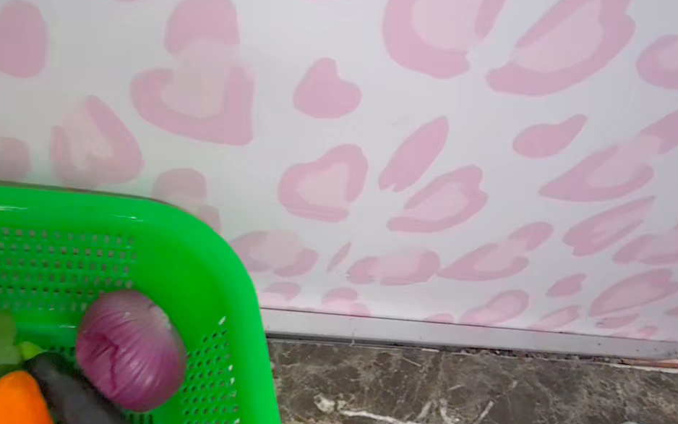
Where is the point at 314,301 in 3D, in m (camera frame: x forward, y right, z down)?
(0.422, -0.024, 0.072)

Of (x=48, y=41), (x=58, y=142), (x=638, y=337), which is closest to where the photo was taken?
(x=48, y=41)

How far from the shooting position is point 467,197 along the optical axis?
0.372 m

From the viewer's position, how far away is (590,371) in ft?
1.729

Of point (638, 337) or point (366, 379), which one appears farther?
point (638, 337)

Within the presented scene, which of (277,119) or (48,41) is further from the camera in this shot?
(277,119)

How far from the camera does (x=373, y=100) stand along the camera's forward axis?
0.955 ft

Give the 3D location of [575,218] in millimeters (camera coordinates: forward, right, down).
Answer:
(419, 164, 9)

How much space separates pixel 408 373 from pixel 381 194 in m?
0.159

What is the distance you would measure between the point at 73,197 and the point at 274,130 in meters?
0.125

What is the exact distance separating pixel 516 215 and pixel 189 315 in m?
0.245

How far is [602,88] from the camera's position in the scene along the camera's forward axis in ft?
1.078

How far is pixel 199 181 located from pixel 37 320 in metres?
0.150

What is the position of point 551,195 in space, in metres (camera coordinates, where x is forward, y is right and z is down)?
(0.392, 0.138, -0.006)

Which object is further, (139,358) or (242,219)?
(242,219)

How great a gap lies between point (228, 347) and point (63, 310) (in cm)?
13.0

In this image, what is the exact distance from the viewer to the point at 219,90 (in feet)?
0.849

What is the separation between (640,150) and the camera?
0.378m

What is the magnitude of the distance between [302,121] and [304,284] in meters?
0.156

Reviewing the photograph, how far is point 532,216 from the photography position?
405 mm

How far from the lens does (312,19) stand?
24.7 centimetres

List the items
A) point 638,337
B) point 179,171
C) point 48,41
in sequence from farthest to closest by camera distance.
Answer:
1. point 638,337
2. point 179,171
3. point 48,41

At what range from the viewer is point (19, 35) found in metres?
0.206
